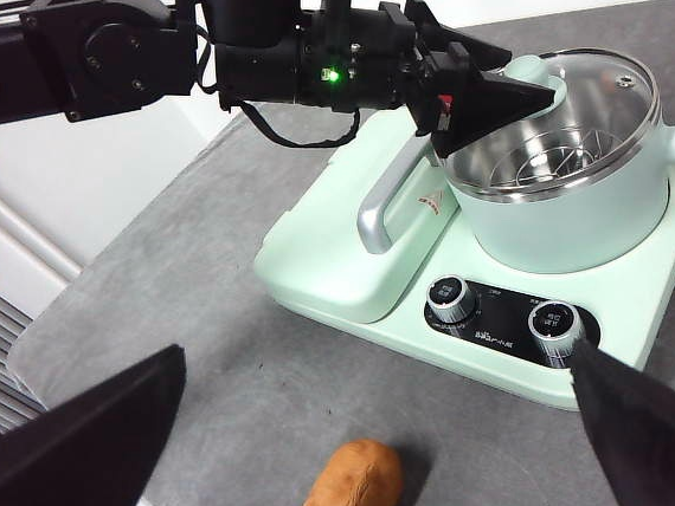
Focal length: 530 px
- closer object to fingertips the orange-brown potato vs the lid at 587,134: orange-brown potato
